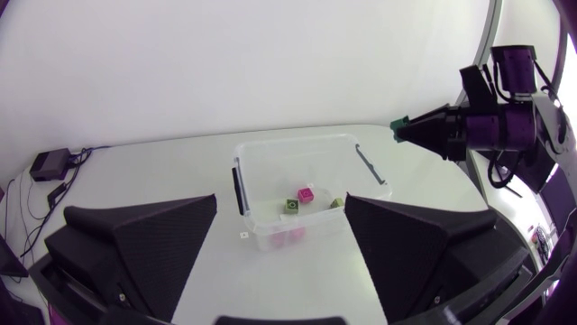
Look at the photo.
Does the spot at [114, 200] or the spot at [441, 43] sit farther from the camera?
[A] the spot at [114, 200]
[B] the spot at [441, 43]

[B]

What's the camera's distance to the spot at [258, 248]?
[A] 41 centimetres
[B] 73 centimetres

[A]

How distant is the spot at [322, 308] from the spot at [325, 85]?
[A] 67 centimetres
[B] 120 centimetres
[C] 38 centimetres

[A]

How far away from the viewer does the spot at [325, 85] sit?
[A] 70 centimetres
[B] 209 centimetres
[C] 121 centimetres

[A]

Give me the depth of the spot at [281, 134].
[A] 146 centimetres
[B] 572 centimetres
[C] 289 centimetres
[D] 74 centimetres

[D]

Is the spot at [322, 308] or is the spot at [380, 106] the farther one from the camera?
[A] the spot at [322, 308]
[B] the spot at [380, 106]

[B]

